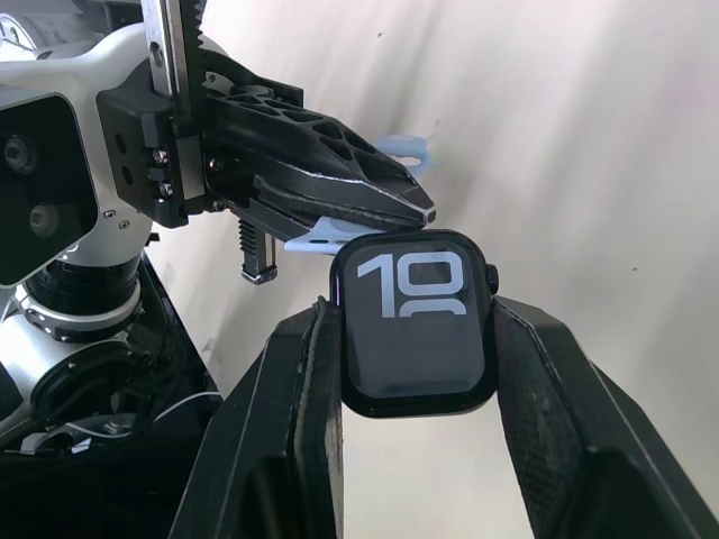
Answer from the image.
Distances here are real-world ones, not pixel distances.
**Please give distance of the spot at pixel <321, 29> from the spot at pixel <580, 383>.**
About 33.9 cm.

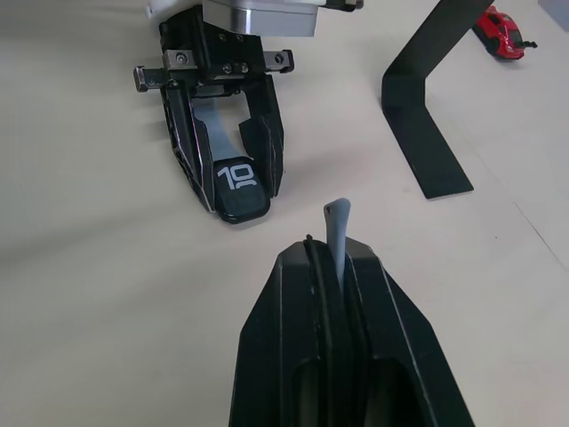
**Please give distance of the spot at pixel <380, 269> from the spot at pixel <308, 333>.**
About 2.2 cm.

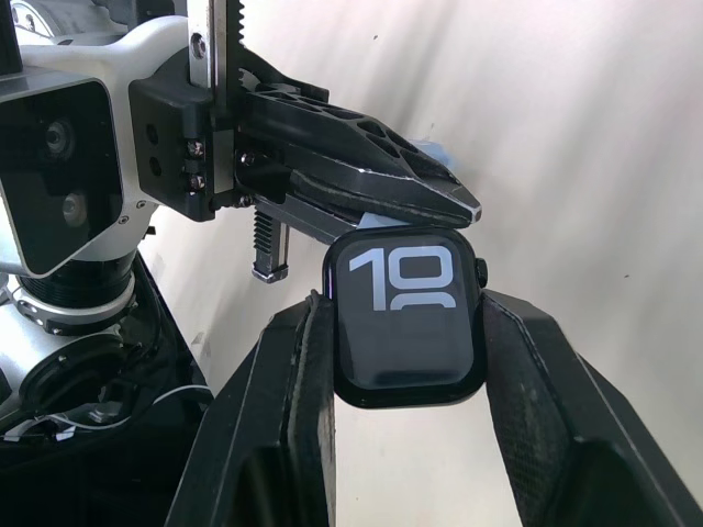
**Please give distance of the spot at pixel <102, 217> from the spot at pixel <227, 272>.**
About 24.2 cm.

